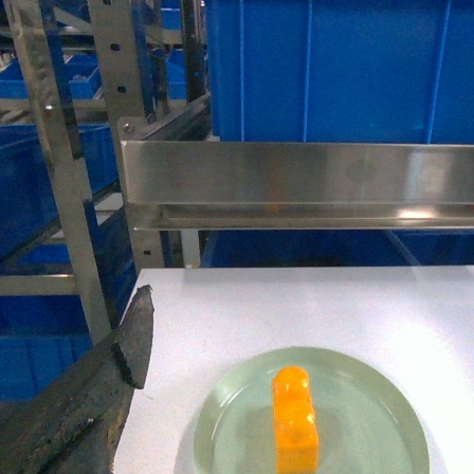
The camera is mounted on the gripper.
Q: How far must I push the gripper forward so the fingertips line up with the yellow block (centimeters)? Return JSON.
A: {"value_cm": 11.4}
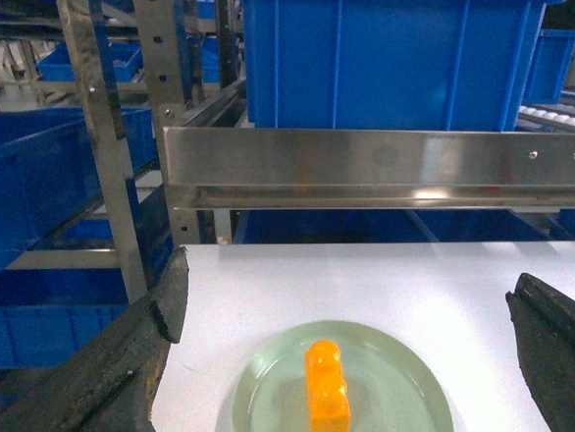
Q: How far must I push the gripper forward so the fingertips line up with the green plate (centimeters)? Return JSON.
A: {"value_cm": 14.6}
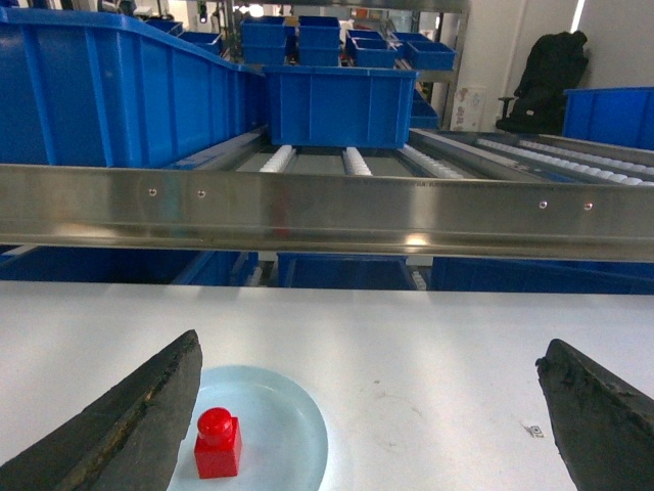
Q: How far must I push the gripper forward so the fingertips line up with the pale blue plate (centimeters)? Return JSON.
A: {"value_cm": 17.9}
